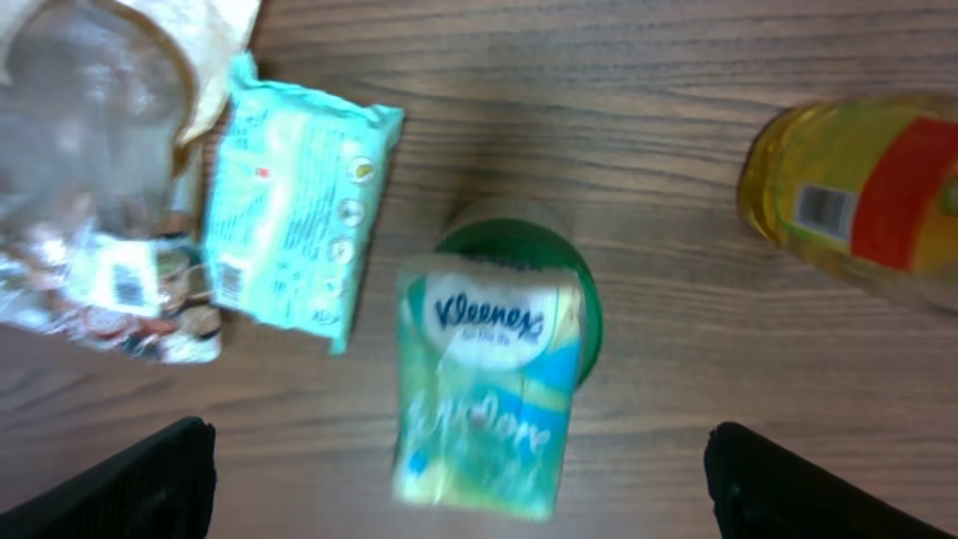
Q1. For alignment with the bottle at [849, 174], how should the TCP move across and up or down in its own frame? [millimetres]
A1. Right: 124 mm, up: 33 mm

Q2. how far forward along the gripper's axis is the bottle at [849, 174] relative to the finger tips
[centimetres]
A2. About 8.7 cm

